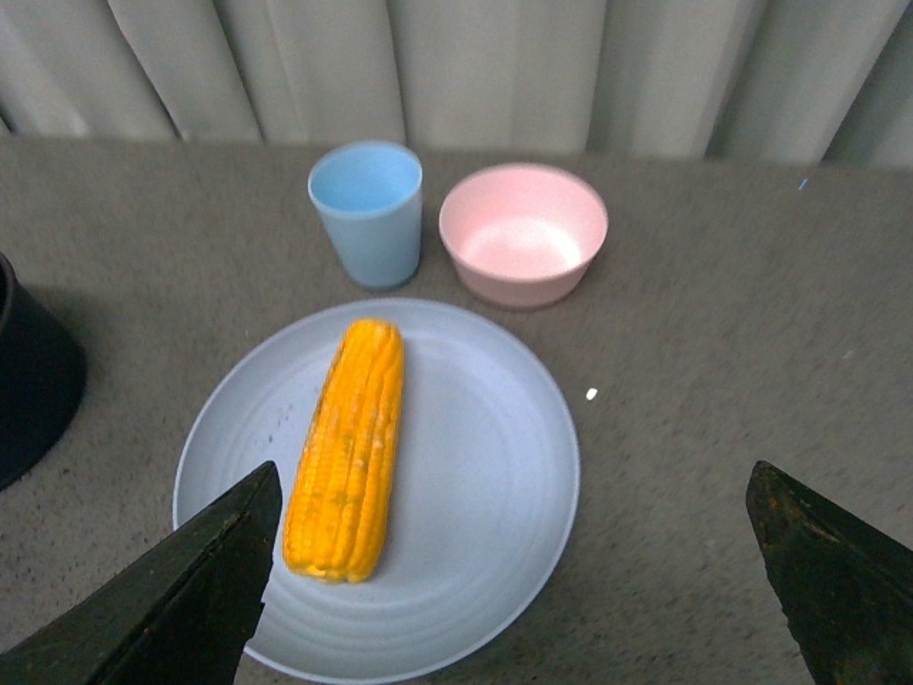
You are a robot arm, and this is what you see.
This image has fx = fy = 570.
> on the wrist cam picture how far up or down is the corn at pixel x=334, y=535 from where the fingers aim
Down: 0.143 m
> Camera-to-corn range?
About 0.271 m
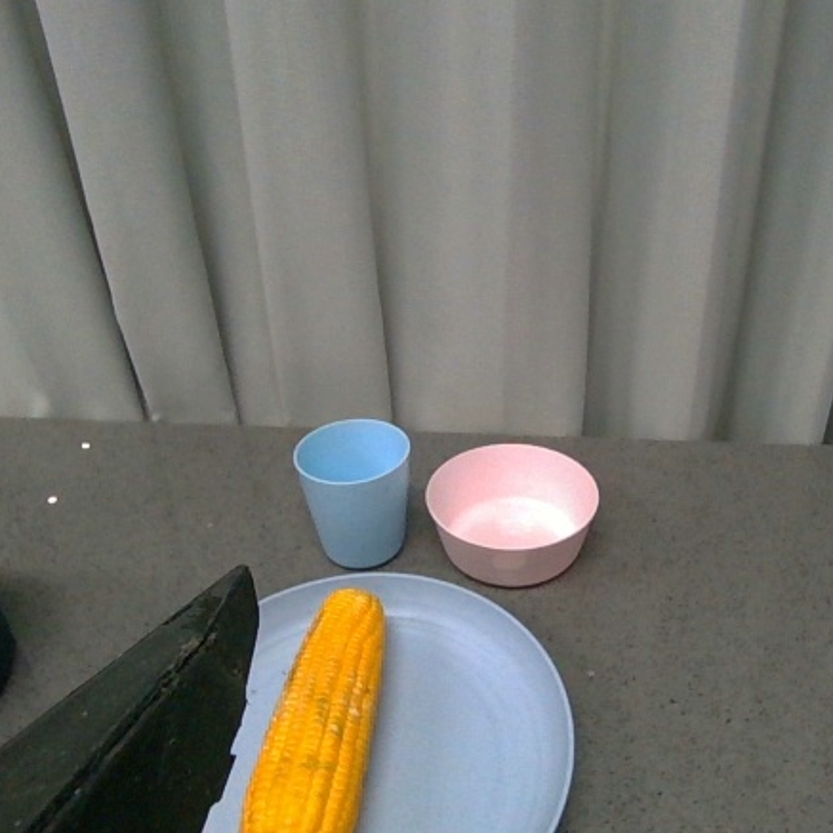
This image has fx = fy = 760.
> on the wrist cam picture how far up or down is the corn from where the fingers aim
Down: 0.239 m
> Camera-to-corn range?
About 0.334 m
